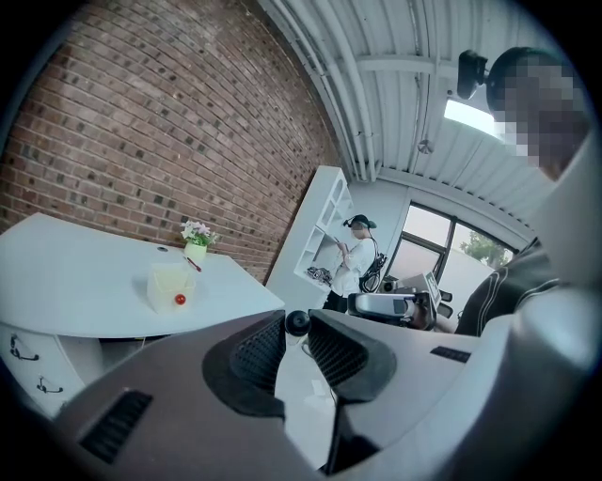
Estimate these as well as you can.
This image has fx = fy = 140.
Operator: Please give distance of pixel column 301, row 156 from pixel column 388, row 203. Give it in feet. Return JSON.
Robot: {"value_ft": 6.0}
Operator: Please give distance of pixel column 367, row 201 from pixel column 202, row 235. Give it in feet. Return JSON.
Robot: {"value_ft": 8.2}
Operator: Please give distance of pixel column 346, row 201 from pixel column 322, row 266. Give it in feet. Return JSON.
Robot: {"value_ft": 3.4}
Operator: pixel column 198, row 244 further from lens than pixel column 367, row 201
Return JSON.
Robot: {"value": false}
